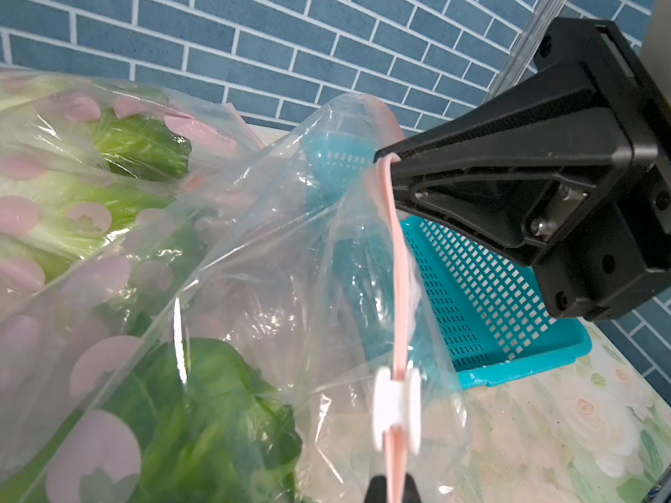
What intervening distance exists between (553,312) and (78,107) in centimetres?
37.4

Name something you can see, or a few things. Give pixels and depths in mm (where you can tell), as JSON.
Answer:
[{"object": "pink zip strip", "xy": [399, 281]}, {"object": "white slider", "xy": [396, 415]}, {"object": "teal basket", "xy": [473, 298], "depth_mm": 514}, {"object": "seemingly unopened zip-top bag", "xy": [236, 261]}]

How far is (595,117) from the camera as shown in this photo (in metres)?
0.11

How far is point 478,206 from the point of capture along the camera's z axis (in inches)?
5.70

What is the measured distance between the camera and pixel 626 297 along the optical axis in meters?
0.12

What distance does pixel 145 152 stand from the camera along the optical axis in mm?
382

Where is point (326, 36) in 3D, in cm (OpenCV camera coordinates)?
(-1.1, -32.7, 64.4)

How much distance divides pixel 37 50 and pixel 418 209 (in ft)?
1.91

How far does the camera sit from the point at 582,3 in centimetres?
70.9

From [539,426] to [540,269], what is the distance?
365mm

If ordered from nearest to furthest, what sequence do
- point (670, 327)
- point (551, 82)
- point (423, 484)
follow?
1. point (551, 82)
2. point (423, 484)
3. point (670, 327)

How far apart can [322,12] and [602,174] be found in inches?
24.07

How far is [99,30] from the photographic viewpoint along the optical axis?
535 millimetres

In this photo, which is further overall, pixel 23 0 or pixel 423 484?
pixel 23 0

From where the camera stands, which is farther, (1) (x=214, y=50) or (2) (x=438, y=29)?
(2) (x=438, y=29)

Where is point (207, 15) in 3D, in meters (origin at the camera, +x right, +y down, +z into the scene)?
(-0.169, -0.301, 0.566)

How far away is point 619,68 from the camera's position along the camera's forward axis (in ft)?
0.38

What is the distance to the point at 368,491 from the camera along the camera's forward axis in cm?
8.5
